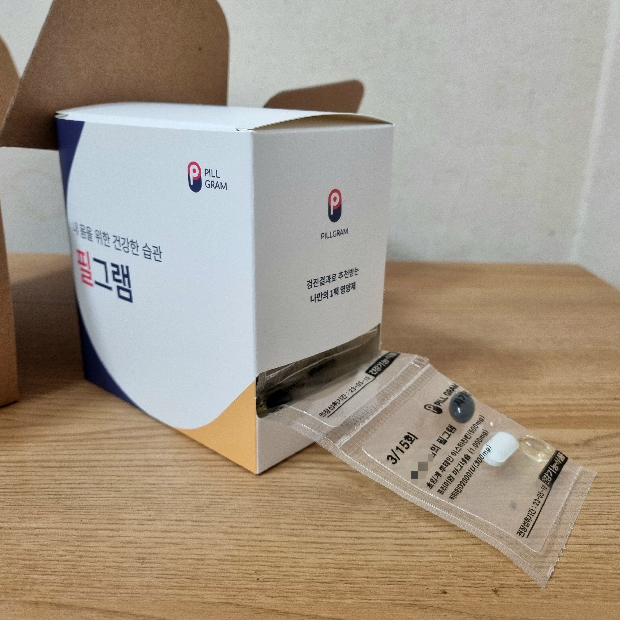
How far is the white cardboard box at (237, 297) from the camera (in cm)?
26.6
